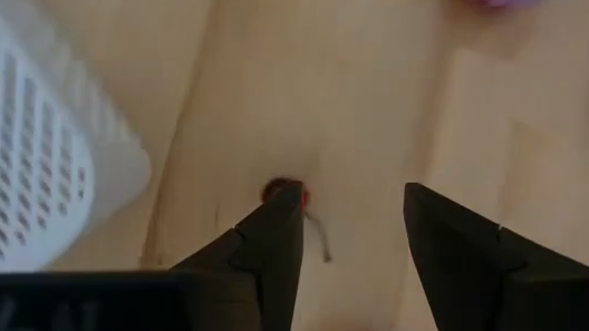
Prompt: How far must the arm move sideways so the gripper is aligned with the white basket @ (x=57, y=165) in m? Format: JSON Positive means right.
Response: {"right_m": -0.137}

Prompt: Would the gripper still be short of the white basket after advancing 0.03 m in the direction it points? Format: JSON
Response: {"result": true}

